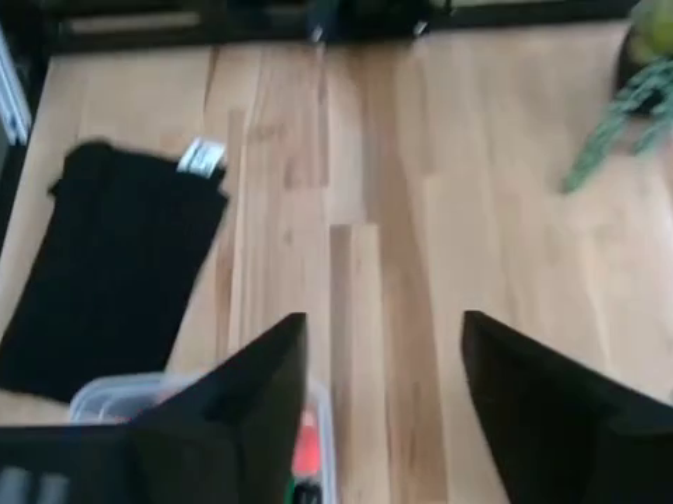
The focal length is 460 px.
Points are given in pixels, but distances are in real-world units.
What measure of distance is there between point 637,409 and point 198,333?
1.241 ft

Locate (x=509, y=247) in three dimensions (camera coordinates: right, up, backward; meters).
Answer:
(0.156, 0.004, -0.404)

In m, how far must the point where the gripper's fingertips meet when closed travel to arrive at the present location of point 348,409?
0.279

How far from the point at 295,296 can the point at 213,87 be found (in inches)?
10.06

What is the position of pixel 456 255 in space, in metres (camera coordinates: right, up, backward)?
(0.108, -0.003, -0.406)

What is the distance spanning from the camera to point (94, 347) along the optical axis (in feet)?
1.285

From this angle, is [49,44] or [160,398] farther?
[49,44]

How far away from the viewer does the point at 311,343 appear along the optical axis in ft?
1.272

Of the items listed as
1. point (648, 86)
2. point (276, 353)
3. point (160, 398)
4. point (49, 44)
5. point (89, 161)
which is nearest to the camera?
point (276, 353)

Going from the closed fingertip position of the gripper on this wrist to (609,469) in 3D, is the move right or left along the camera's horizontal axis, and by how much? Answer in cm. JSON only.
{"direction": "right", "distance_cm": 2.0}

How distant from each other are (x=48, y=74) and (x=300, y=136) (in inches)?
12.24

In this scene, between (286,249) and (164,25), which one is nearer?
(286,249)

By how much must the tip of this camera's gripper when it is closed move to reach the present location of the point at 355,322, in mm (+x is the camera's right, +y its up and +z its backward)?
(3, -42, -282)

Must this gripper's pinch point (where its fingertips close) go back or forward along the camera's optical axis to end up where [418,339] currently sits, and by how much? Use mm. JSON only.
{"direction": "forward", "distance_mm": 273}

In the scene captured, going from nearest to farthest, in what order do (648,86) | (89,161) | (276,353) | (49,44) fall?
(276,353) → (648,86) → (89,161) → (49,44)

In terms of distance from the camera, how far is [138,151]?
458 millimetres

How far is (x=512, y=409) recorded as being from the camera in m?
0.079

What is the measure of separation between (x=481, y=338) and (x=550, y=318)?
0.328 metres

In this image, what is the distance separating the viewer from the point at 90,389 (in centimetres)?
30.2

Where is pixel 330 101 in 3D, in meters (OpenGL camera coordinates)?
(-0.006, 0.158, -0.477)

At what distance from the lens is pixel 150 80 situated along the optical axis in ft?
1.665

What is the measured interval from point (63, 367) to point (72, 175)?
0.177 meters

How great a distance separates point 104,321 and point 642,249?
0.478 metres

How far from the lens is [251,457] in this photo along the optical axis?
64 mm

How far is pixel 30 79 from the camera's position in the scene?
0.519 m

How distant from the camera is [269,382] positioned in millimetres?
72

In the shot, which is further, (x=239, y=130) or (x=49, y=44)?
(x=49, y=44)
